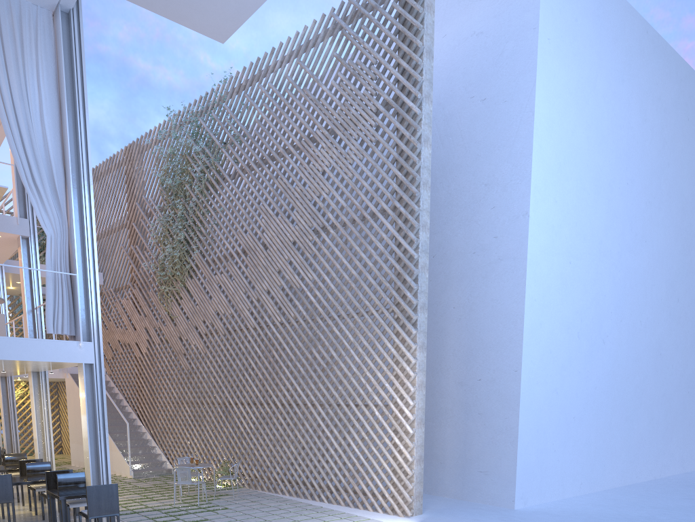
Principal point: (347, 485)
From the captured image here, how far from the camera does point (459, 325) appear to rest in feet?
17.2

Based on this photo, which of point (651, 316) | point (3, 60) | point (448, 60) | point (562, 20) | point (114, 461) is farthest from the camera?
point (114, 461)

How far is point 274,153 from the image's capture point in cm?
520

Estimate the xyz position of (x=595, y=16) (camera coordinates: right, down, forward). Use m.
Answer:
(2.17, -4.09, 4.88)

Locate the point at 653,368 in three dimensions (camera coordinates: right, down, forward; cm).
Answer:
(356, -136, 650)

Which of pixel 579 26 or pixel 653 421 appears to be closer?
pixel 579 26

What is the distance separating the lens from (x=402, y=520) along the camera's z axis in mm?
4493

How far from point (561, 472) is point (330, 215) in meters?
3.19

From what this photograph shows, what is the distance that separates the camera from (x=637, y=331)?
6123 mm

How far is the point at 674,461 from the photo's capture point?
23.8 feet

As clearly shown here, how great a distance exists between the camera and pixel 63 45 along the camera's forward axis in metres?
4.09

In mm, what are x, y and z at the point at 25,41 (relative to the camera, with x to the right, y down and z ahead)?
(-2288, -3155, 3968)

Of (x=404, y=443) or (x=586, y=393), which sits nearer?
(x=404, y=443)

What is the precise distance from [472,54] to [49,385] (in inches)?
311

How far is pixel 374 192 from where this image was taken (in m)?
4.46

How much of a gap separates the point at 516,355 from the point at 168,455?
449cm

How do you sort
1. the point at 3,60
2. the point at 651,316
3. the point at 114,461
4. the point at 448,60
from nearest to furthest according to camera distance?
the point at 3,60, the point at 448,60, the point at 651,316, the point at 114,461

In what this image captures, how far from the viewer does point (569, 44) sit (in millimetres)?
4672

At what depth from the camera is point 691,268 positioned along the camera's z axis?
6.87 m

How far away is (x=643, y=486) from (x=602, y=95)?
3916 mm

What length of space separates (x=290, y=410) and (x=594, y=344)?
10.2ft

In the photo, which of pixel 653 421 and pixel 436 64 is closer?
pixel 436 64

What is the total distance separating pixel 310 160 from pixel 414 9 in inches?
53.1
